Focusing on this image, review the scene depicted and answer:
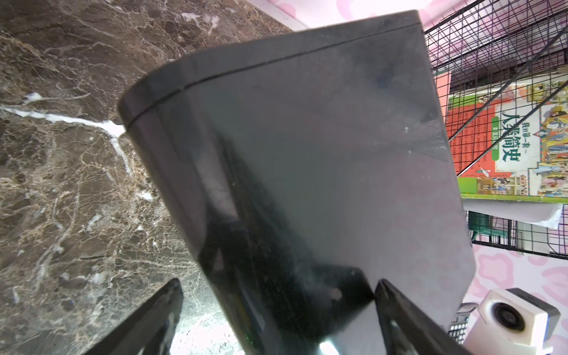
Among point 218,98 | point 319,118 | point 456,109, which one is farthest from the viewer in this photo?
point 456,109

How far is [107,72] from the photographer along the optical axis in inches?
7.82

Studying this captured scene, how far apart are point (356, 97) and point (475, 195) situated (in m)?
0.386

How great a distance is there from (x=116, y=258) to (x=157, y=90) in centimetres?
20.9

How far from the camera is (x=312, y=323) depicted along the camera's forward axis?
78mm

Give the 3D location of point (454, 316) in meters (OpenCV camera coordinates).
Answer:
(0.127, 0.093, 0.142)

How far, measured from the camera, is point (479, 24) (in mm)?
299

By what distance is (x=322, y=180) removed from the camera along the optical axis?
0.091m

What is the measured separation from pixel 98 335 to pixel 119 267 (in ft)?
0.195

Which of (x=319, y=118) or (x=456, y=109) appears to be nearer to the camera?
(x=319, y=118)

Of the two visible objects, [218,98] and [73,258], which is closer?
[218,98]

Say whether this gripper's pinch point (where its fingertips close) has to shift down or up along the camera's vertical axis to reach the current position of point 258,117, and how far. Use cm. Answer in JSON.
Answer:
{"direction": "up", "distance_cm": 7.2}

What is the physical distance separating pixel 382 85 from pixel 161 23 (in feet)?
0.805

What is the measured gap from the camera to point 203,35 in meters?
0.244

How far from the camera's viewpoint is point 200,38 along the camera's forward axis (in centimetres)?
24.2

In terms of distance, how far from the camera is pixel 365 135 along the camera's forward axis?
10.9 cm

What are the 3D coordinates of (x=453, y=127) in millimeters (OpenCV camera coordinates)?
(332, -88, 375)

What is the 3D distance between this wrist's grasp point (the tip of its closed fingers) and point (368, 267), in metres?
0.045

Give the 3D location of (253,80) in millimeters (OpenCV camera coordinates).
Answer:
(-9, -35, 77)

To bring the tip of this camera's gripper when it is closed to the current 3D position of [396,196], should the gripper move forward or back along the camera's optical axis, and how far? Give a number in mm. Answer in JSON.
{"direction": "forward", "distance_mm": 24}

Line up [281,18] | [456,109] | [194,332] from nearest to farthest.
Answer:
1. [194,332]
2. [281,18]
3. [456,109]

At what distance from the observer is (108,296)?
194 mm

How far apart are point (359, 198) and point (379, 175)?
0.021m

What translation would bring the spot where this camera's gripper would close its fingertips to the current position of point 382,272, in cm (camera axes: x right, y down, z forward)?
(5.5, -0.5, 0.8)

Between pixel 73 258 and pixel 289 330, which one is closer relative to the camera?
pixel 289 330

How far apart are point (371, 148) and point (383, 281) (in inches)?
2.52

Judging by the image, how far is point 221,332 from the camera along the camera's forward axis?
243 mm
